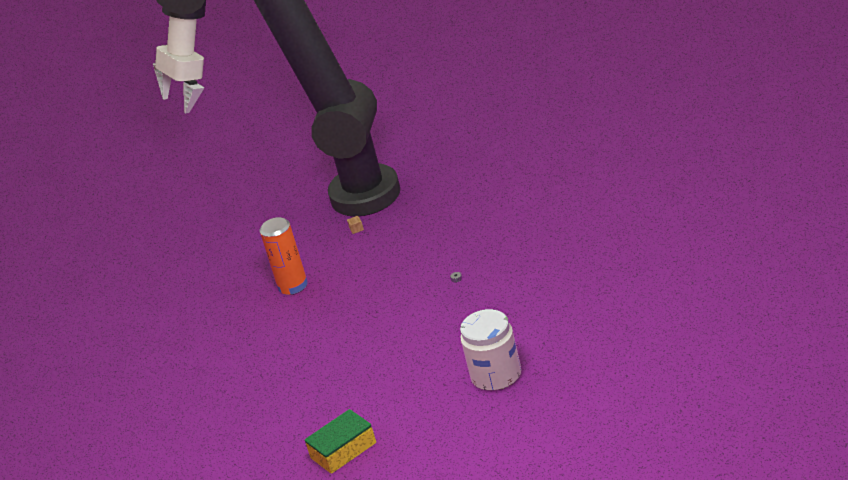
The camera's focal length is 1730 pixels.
(1) Give me the depth of the sponge seen at (340, 441). I need it in cm. Number only.
Solution: 260
(2) Guess how far the spot at (547, 393) is from the lens. I need it in cm. Number only.
Solution: 265
(3) Please report the distance between the lens and the jar seen at (490, 350). I need it in cm. Number only.
Solution: 263
(4) Which is nearer to the camera, would you say: the spot at (368, 74) or the spot at (451, 211)?
Solution: spot at (451, 211)
(5) Is the can seen at (283, 256) in excess of 200 centimetres from the lens? True or false?
Solution: true
